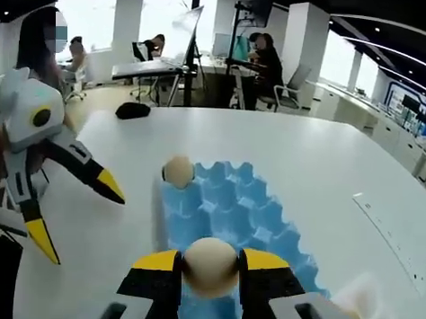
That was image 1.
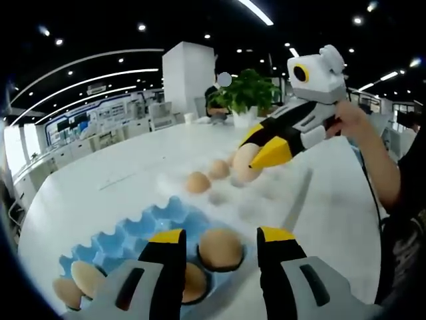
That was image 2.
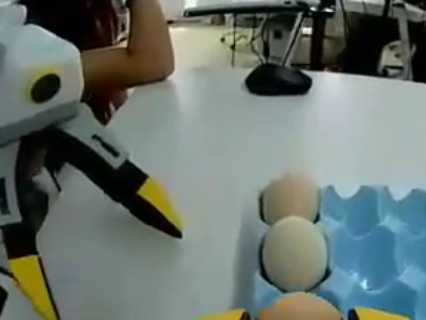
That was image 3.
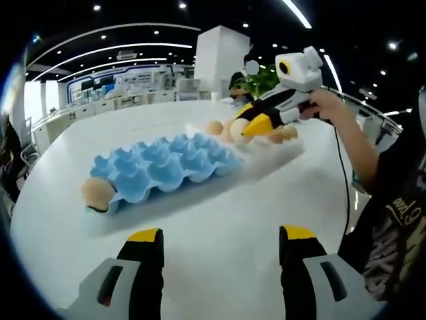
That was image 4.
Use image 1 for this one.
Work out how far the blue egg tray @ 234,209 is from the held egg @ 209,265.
117 millimetres
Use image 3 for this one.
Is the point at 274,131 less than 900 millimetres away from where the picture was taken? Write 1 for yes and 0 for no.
1
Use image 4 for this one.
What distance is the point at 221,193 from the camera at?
193 millimetres
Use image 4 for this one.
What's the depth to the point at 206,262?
107 millimetres
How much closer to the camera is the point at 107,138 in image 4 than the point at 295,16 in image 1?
2691 millimetres
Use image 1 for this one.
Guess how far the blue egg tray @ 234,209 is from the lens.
213 millimetres
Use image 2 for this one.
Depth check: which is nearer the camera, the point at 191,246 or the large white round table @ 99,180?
The point at 191,246
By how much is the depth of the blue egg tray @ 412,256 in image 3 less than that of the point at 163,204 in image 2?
60 millimetres
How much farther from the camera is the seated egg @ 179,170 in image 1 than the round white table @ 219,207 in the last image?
71 millimetres
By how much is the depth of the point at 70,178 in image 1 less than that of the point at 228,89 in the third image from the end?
409 millimetres
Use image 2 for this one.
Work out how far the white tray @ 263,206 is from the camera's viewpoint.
176 millimetres
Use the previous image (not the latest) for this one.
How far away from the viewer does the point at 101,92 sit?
487 millimetres
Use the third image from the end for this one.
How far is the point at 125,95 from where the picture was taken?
4851 millimetres
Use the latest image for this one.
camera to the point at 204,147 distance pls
266 millimetres
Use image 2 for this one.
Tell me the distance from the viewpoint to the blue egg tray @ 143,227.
158 millimetres
